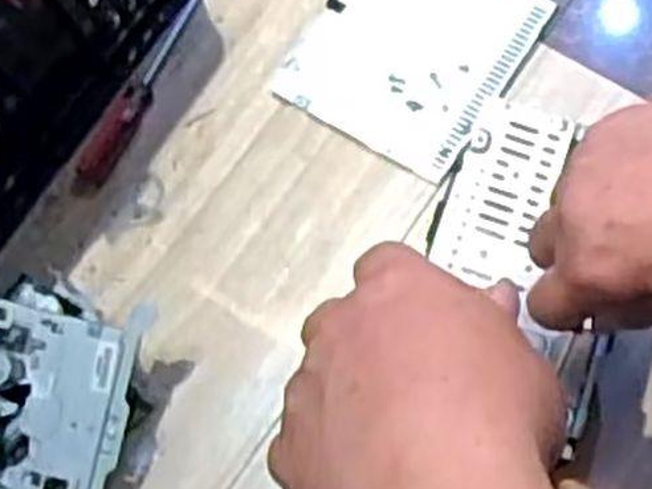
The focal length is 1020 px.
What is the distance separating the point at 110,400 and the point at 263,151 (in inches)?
8.62

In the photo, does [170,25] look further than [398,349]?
Yes

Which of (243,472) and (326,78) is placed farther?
(326,78)

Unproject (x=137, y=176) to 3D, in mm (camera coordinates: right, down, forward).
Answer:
(-141, -51, 822)

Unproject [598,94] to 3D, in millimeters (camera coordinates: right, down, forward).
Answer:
(210, -116, 772)

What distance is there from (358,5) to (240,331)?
27.7cm

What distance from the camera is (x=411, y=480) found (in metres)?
0.246

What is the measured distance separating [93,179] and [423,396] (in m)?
0.600

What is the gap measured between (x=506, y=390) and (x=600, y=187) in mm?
148

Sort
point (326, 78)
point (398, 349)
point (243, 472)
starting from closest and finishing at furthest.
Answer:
1. point (398, 349)
2. point (243, 472)
3. point (326, 78)

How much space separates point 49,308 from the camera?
29.69 inches

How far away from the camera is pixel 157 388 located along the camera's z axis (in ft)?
2.480

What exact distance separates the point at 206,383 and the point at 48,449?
0.364ft

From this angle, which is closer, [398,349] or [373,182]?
[398,349]

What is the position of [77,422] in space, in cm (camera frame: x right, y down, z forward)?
(-16.2, 11.9, 71.1)

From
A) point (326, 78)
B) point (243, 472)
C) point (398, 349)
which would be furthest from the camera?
point (326, 78)

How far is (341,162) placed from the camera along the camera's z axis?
789mm

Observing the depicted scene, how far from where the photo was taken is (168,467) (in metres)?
0.738

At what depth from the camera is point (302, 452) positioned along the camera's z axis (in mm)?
300

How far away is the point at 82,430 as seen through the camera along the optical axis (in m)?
0.709

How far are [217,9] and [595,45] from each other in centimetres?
30.7

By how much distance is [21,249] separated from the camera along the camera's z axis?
79.4 cm

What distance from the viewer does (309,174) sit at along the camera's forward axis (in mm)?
791
